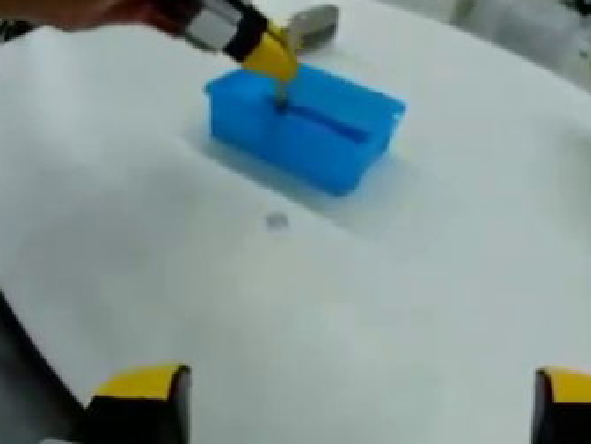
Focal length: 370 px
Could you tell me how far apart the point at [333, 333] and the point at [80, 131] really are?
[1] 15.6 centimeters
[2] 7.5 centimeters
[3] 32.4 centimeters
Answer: [3]
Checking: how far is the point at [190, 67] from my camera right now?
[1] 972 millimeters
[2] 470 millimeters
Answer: [2]
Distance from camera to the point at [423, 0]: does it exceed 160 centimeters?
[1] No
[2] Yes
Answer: [2]
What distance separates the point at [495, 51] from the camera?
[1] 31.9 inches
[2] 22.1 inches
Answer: [1]
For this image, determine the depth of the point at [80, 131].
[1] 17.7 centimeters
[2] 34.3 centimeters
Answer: [2]
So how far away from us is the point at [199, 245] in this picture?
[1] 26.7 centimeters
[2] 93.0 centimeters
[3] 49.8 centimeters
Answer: [1]
